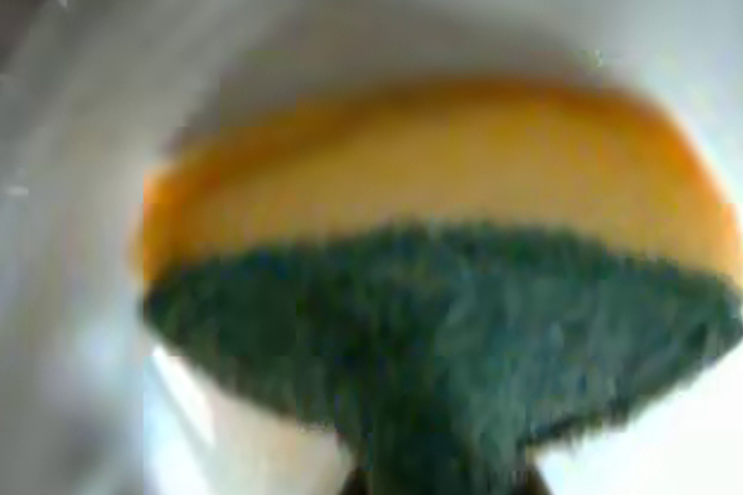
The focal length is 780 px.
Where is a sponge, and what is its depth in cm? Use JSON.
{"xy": [440, 254], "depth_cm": 7.3}
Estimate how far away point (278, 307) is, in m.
0.07
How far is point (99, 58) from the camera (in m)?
0.07
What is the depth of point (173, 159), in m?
0.08
